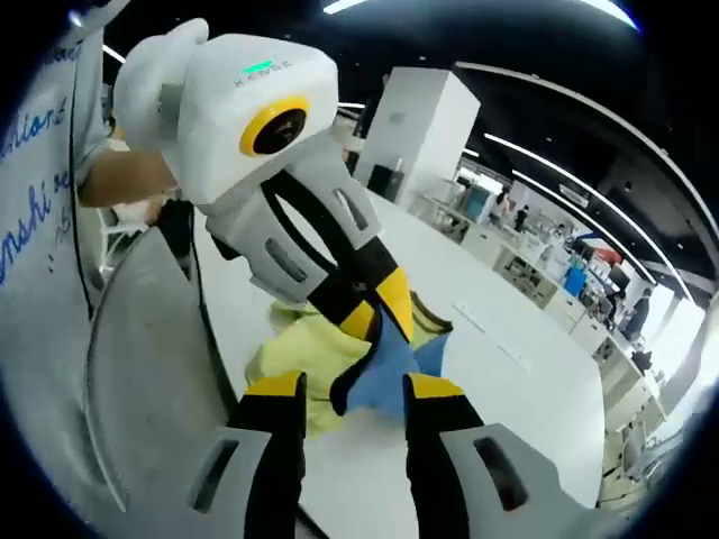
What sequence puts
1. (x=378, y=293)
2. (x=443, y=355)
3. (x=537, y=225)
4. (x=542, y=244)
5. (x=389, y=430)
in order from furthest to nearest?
1. (x=537, y=225)
2. (x=542, y=244)
3. (x=443, y=355)
4. (x=389, y=430)
5. (x=378, y=293)

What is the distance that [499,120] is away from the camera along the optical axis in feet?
10.132

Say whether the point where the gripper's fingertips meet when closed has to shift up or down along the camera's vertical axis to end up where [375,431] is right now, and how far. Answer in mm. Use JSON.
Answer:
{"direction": "down", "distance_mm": 158}

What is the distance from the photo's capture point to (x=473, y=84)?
229.4 cm

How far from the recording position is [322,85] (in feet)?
0.206

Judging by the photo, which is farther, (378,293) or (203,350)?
(203,350)

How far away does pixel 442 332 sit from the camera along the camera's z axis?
48.0 centimetres

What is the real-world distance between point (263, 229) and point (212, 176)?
4.5 centimetres

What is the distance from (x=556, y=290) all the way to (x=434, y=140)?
2.328 m

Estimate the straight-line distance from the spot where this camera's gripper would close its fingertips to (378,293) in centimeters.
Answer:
4.3

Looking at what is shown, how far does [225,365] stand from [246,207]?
0.264m

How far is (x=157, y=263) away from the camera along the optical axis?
0.234m

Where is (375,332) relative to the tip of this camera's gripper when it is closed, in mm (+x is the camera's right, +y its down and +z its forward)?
(1, -21, 2)

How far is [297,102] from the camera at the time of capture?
6.0 centimetres

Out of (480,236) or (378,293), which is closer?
(378,293)

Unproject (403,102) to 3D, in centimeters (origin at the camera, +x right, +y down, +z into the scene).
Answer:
(69.0, -234.1, 266.0)

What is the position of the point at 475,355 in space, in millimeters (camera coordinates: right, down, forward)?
(274, 191, 464)

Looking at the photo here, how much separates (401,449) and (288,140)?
13.49 inches

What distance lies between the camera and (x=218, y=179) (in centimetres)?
6.8

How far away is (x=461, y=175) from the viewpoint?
6662 mm

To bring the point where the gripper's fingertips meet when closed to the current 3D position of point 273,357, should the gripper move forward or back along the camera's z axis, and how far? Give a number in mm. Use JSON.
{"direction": "forward", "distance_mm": 163}

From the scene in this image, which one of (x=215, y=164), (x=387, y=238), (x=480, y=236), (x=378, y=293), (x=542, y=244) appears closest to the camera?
(x=215, y=164)

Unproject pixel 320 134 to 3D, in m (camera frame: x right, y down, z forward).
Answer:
(-0.018, -0.073, 0.112)

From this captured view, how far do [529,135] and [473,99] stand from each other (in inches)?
56.57

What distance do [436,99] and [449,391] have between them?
3312 millimetres

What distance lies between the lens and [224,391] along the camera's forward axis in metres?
0.250

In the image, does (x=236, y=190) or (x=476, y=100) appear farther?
(x=476, y=100)
